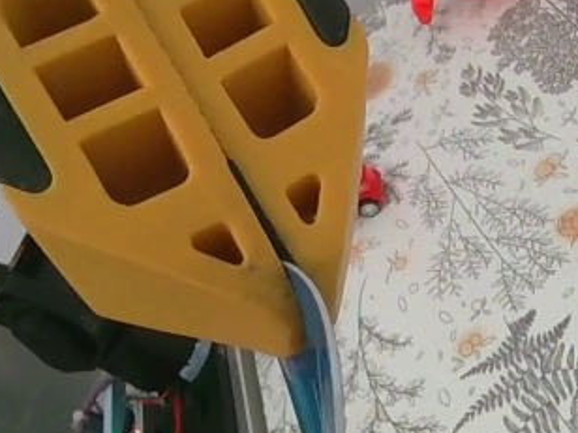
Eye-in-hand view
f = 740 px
Range to point x=515, y=345 in centimetres?
35 centimeters.
I'd like to know the distance between point x=122, y=62 and point x=76, y=312. Use centimetres.
34 centimeters.
What's the difference between how far point x=402, y=207 is and how far point x=72, y=117 is from the camera in centimetres?
36 centimeters.
At what distance from the camera does point x=122, y=62 appear in centimetres?
10 centimeters.
Find the distance between point x=288, y=62 and the camera. Use centimetres.
10 centimeters.
Find the distance between point x=76, y=312 and the camera. Use centimetres.
42 centimeters.
Guess how far point x=340, y=119 is from the lens. Use centimetres.
10 centimeters.
